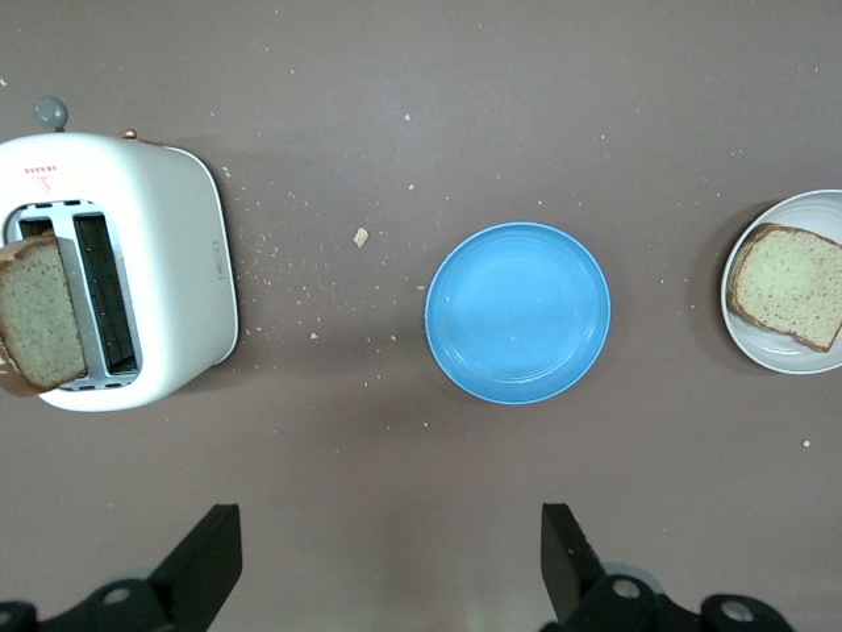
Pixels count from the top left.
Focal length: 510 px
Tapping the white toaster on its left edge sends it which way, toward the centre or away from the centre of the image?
toward the centre
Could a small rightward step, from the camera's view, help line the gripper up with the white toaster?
no
